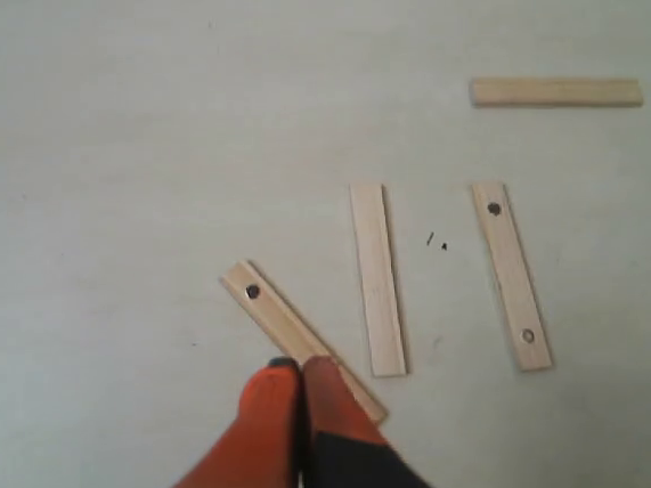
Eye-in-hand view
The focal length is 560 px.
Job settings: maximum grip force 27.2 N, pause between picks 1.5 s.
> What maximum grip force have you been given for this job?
27.2 N
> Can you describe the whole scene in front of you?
Flat, light wooden strips are scattered on a pale surface, some plain and some with round marks near their ends. A couple of tiny dark specks lie between the strips. Your orange and dark gripper comes in from the bottom and covers part of one strip.
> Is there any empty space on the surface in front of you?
Yes, much of the surface is empty.
> Give your best guess for how wide the plain stick seen at <377, 279> is.
around 1.9 centimeters
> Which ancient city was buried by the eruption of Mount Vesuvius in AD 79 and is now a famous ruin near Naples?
Pompeii
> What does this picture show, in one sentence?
Several flat wooden strips lie spread out on a pale surface, with an orange and dark gripper reaching in from the bottom edge.
